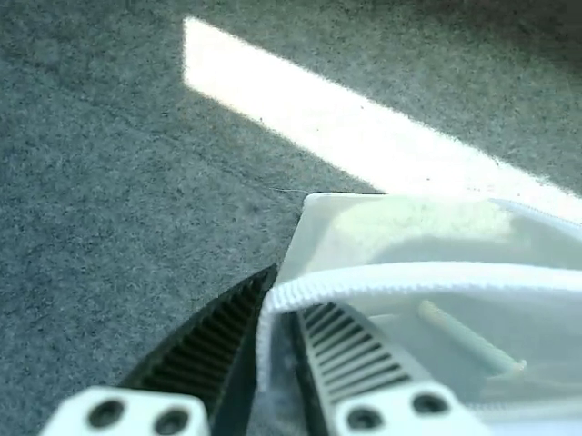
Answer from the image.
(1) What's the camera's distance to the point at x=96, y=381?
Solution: 255mm
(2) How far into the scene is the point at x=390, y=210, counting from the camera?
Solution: 274mm
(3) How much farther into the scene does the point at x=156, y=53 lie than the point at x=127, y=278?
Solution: 41mm
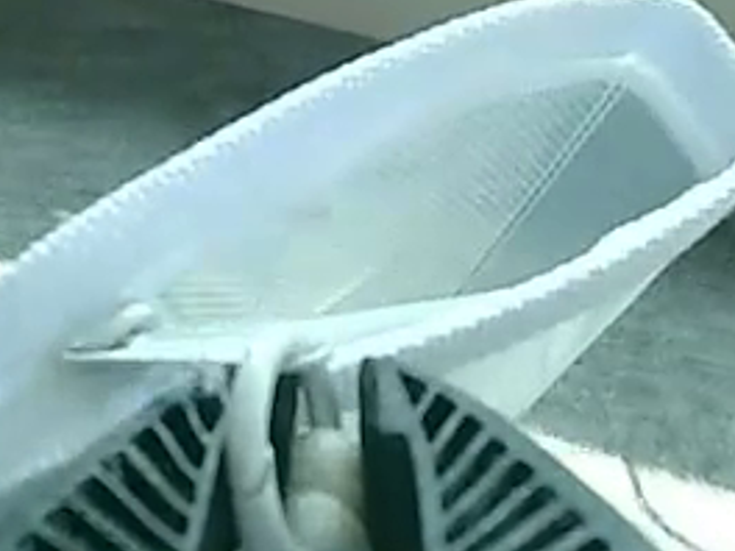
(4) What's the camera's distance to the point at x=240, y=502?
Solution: 117mm
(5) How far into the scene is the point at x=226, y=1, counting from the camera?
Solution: 563mm
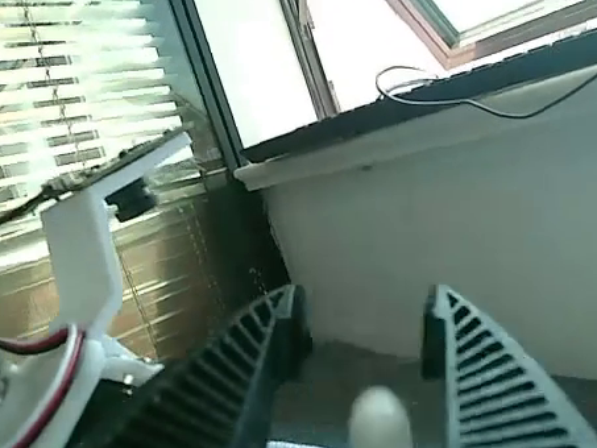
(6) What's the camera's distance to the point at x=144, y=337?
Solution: 735mm
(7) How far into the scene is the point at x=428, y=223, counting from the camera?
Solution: 590mm
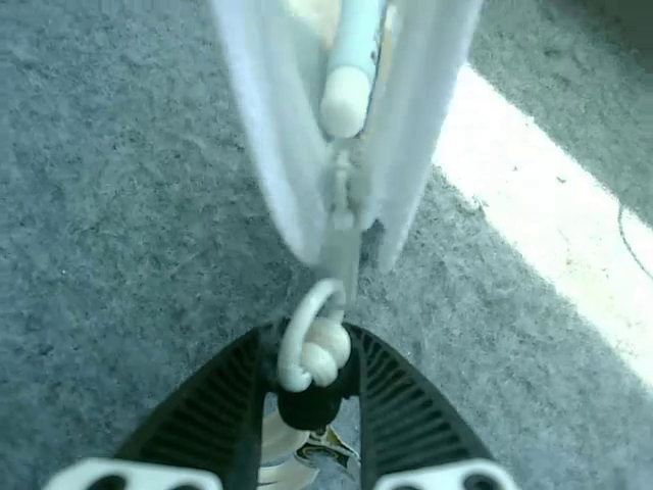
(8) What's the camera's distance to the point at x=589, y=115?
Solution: 294mm
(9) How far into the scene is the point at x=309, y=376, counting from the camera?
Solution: 111mm
